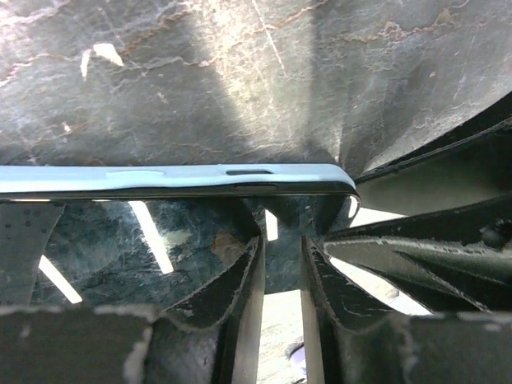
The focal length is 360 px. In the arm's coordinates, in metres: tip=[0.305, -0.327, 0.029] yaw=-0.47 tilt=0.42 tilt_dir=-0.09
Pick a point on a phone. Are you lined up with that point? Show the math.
Phone: at (53, 235)
Spot straight below the gripper: (273, 228)
Offset right in the picture ≈ -0.077 m
Offset up in the picture ≈ 0.027 m
Picture right, in the arm's axes = (cos(yaw), sin(yaw)) = (cos(-0.47), sin(-0.47)) = (0.892, -0.453)
Picture up, in the arm's axes = (-sin(yaw), cos(yaw)) = (0.453, 0.892)
Move = offset right × picture right + offset up × picture up = -0.077 × (0.892, -0.453) + 0.027 × (0.453, 0.892) = (-0.056, 0.059) m
Goal = tip + move = (0.305, -0.327) + (-0.056, 0.059) = (0.249, -0.268) m
Distance to move = √((-0.056)² + 0.059²) = 0.081 m
Lined up (within 0.02 m)? 0.081 ≥ 0.02, so no
